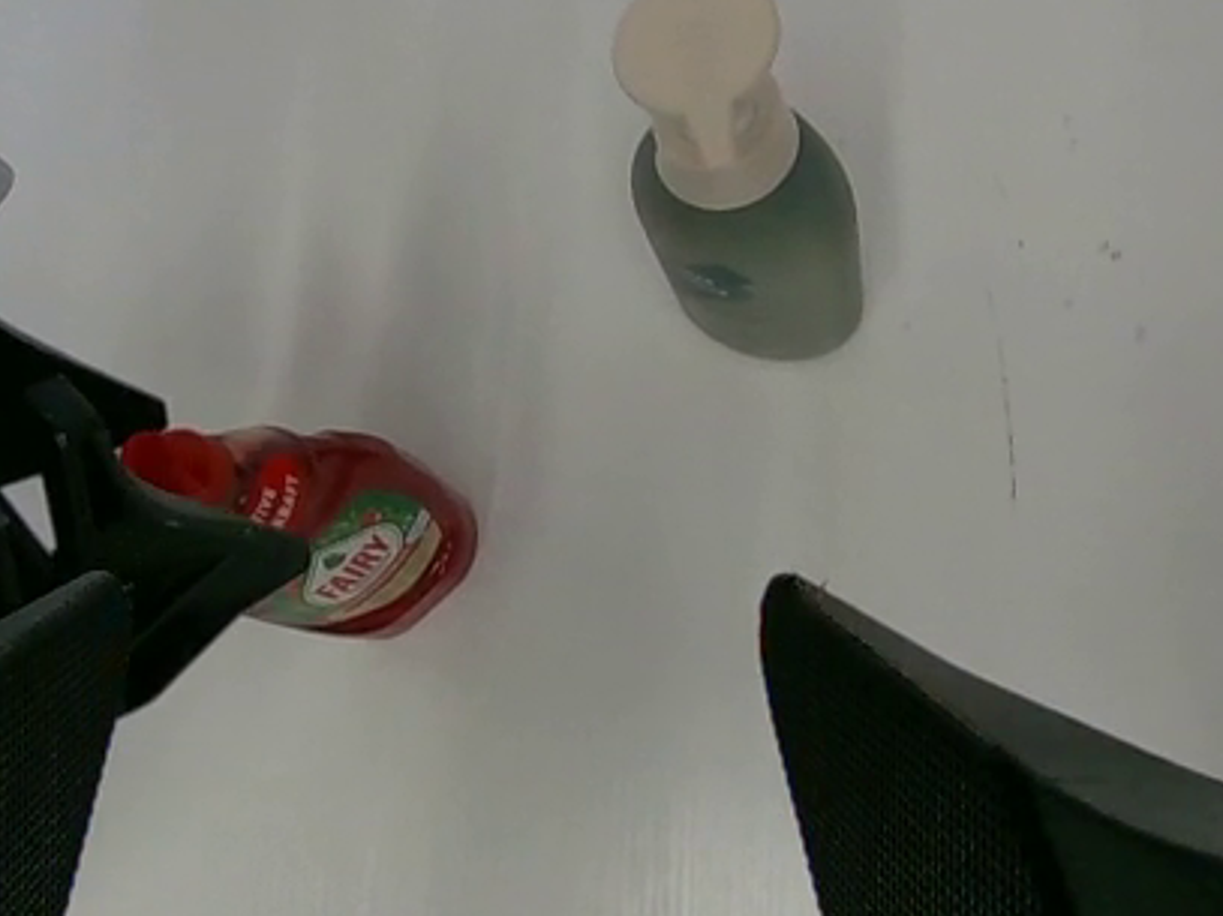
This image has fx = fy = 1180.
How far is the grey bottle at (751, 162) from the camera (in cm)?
39.3
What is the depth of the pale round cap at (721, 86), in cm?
32.5
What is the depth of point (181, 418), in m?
0.618
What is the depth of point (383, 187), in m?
0.609
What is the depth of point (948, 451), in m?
0.481
